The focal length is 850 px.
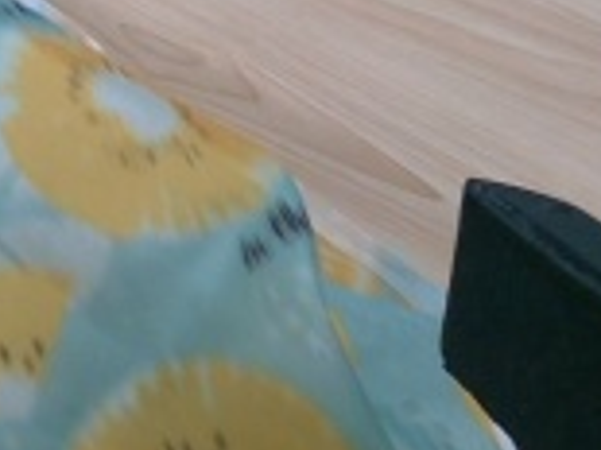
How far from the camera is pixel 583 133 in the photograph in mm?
324

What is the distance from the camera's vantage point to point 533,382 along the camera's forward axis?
96 mm

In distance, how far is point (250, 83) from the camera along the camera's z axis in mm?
311

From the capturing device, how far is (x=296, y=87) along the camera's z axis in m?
0.314

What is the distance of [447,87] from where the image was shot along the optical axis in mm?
325

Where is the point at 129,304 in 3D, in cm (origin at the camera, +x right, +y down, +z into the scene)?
(-3.9, 1.8, 19.0)

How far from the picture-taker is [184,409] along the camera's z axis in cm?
19.0

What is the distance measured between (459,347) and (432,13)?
247 mm

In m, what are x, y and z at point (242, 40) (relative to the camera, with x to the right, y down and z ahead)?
(-0.023, -0.070, 0.320)

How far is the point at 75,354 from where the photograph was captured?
189 millimetres

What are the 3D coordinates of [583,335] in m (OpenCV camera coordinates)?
(0.026, 0.010, 0.088)

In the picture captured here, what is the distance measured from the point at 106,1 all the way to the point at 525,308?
0.857 ft

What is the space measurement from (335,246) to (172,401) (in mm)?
95

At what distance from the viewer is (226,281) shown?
0.632 ft

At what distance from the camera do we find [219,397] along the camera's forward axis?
0.191 meters

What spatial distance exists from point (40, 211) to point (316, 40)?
16.6 cm

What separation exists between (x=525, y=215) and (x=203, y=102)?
217 mm
